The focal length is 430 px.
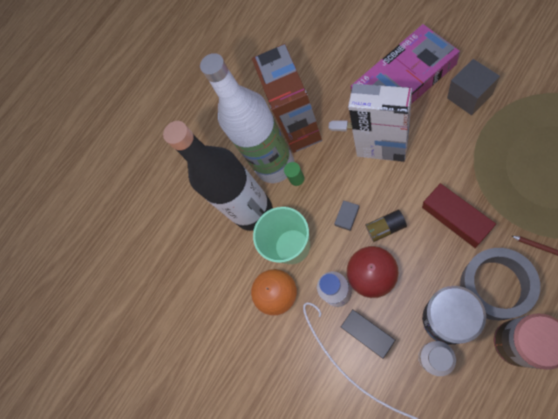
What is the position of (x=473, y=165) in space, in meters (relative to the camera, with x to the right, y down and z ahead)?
(0.324, -0.073, 0.690)

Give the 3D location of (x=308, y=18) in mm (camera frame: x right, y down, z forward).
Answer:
(62, -400, 894)

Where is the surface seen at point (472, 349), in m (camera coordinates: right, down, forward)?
(0.291, 0.211, 0.625)

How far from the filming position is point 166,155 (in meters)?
0.871

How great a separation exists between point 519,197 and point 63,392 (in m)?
0.841

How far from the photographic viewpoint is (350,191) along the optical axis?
0.751 m

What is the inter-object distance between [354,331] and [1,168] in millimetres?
835

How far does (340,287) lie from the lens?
617mm

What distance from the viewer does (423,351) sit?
1.895 ft

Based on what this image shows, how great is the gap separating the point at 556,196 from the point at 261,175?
0.492 metres

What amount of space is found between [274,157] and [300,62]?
0.268 metres

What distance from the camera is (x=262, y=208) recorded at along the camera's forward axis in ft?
2.375

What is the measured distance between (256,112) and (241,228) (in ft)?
0.810

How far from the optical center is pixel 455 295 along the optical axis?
0.553m

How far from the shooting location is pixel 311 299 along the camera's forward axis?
0.709 meters

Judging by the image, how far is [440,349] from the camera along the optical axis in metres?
0.548

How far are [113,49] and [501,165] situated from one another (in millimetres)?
860

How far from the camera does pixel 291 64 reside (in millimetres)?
677
